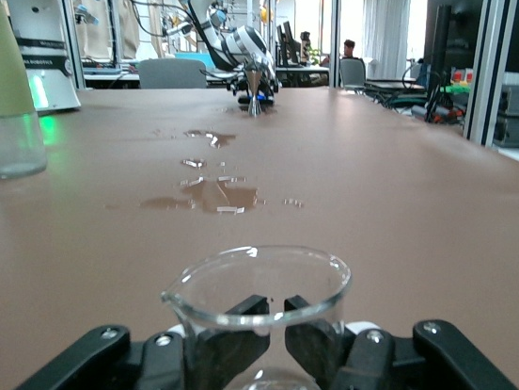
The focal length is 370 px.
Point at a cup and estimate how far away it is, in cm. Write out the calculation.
Pixel: (283, 344)
Endpoints: (179, 319), (342, 319)
Size in the image = 342 - 179 = 163 px
Actual size ≈ 4.9 cm
Distance = focal length * actual size / size in the image = 370 * 4.9 / 163 = 11.1 cm
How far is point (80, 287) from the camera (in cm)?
27.3
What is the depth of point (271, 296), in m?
0.148
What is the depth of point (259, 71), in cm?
102.9
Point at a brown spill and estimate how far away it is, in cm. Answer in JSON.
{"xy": [218, 139], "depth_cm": 73.0}
